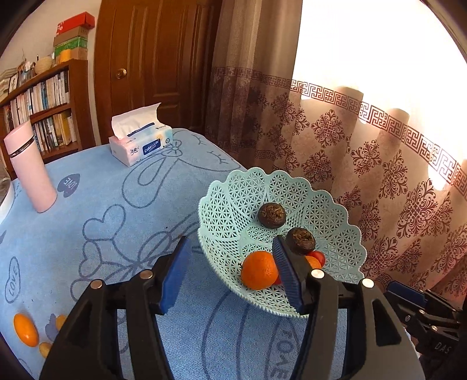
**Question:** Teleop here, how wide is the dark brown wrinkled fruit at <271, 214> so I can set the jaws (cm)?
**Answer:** 4.0 cm

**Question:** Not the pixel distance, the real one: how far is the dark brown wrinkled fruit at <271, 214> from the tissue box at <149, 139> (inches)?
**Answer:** 11.0 in

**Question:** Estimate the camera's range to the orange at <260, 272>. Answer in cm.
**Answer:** 14.6 cm

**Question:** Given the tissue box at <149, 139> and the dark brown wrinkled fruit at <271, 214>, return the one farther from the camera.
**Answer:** the tissue box

